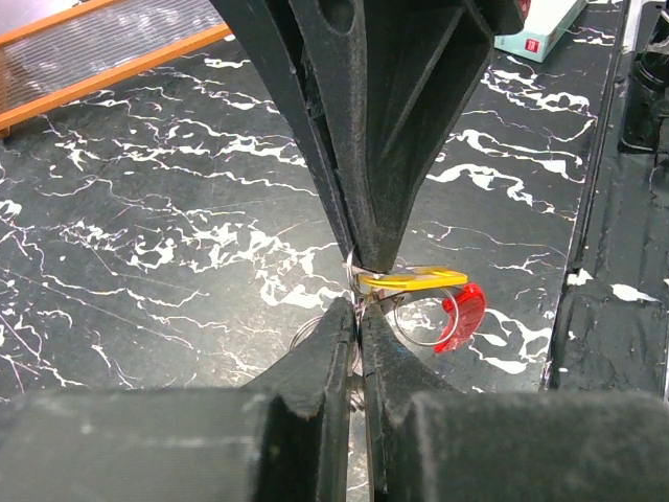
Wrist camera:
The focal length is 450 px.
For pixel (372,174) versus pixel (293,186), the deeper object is pixel (293,186).
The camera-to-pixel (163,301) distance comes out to 14.8in.
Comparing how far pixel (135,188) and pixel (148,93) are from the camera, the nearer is pixel (135,188).
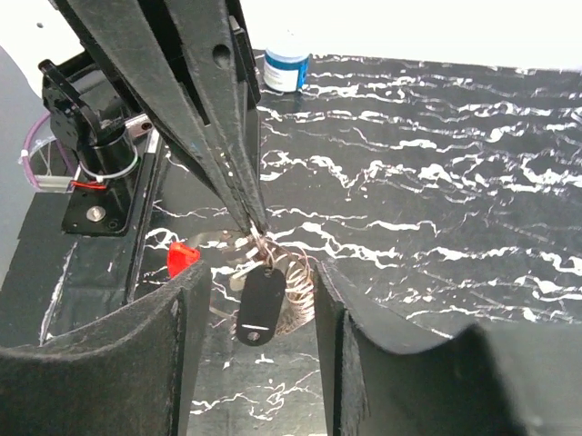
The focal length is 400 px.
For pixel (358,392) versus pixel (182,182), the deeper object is pixel (182,182).
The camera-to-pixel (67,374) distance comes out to 1.9in.
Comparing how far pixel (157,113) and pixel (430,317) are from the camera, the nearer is pixel (157,113).
